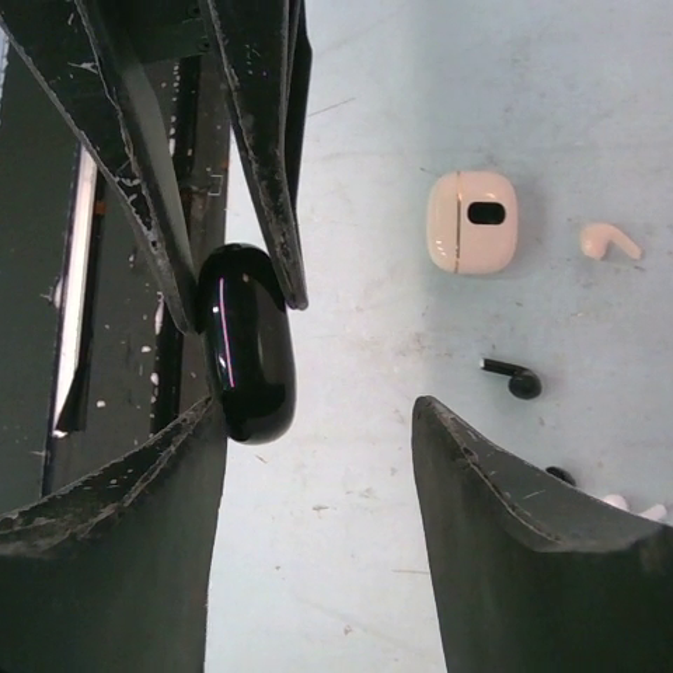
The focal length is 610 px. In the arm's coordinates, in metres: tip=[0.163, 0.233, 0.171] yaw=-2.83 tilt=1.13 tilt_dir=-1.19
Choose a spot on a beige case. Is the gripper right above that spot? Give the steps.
Beige case: pixel (473, 248)
Spot straight below the gripper: (365, 447)
Gap right in the picture: about 0.057 m
Gap up in the picture: about 0.094 m
Picture right, in the arm's axes = (cos(yaw), sin(yaw)) = (cos(-2.83), sin(-2.83)) = (-0.952, -0.307)
Picture up, in the arm's axes = (-sin(yaw), cos(yaw)) = (0.307, -0.952)
Move = gap right * picture right + gap up * picture up = 0.057 * (-0.952, -0.307) + 0.094 * (0.307, -0.952) = (-0.025, -0.107) m
Target = tip + move = (0.163, 0.233) + (-0.025, -0.107) = (0.138, 0.126) m
Length of the move = sqrt((-0.025)^2 + (-0.107)^2) = 0.110 m
Lined up (within 0.02 m)? 0.110 >= 0.02, so no
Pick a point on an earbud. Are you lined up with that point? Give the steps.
Earbud: pixel (522, 379)
Spot straight below the gripper: (365, 447)
Gap right in the picture: about 0.077 m
Gap up in the picture: about 0.031 m
Picture right, in the arm's axes = (cos(yaw), sin(yaw)) = (cos(-2.83), sin(-2.83)) = (-0.952, -0.307)
Picture up, in the arm's axes = (-sin(yaw), cos(yaw)) = (0.307, -0.952)
Move = gap right * picture right + gap up * picture up = 0.077 * (-0.952, -0.307) + 0.031 * (0.307, -0.952) = (-0.064, -0.053) m
Target = tip + move = (0.163, 0.233) + (-0.064, -0.053) = (0.099, 0.180) m
Length of the move = sqrt((-0.064)^2 + (-0.053)^2) = 0.083 m
Lined up (within 0.02 m)? 0.083 >= 0.02, so no
